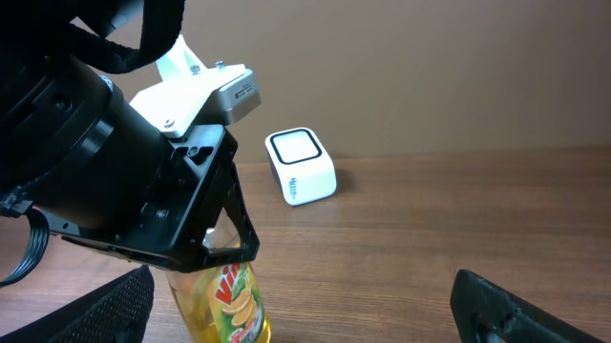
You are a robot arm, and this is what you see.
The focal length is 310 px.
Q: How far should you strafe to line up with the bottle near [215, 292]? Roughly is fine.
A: Roughly 2 inches left for the bottle near [215, 292].
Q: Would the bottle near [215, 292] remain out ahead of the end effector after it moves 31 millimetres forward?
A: yes
